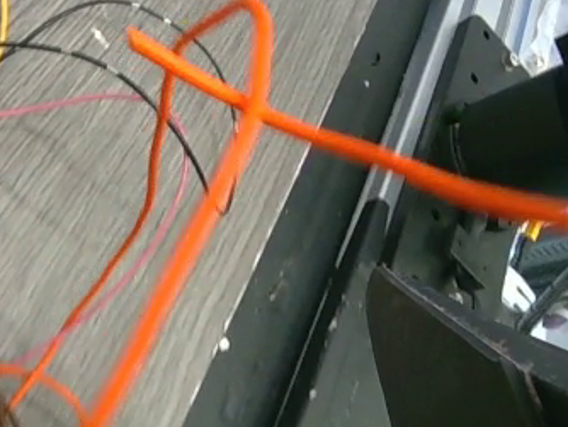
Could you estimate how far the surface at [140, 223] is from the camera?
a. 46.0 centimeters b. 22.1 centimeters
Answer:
b
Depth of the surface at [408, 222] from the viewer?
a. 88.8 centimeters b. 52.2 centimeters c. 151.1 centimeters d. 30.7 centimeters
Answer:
d
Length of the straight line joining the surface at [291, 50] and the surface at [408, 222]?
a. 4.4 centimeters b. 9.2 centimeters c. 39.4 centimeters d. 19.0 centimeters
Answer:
b
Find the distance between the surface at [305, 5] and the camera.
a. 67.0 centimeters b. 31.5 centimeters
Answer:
b
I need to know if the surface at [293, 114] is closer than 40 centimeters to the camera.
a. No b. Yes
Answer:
b
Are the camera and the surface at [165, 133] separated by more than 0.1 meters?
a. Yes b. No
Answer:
a
